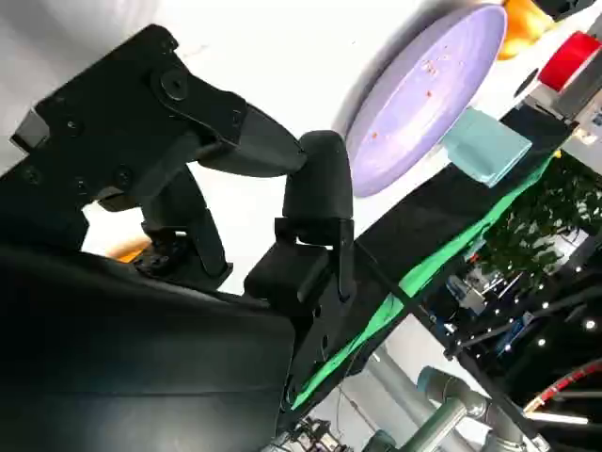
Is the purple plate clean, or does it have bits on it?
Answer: It has a few small reddish-orange crumbs or bits on it.
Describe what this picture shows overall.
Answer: A black robotic gripper reaches over a white work surface with a few colourful items on it, and the view is tilted. Beyond the surface are a strip of bright green material, some leafy greenery and robot arm parts. The background looks like a dim indoor space with small lights.
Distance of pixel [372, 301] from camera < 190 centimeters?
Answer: yes
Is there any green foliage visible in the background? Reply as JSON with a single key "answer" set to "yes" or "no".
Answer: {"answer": "yes"}
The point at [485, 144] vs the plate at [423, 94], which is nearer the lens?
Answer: plate
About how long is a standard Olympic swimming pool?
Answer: An Olympic swimming pool is 50 metres long.
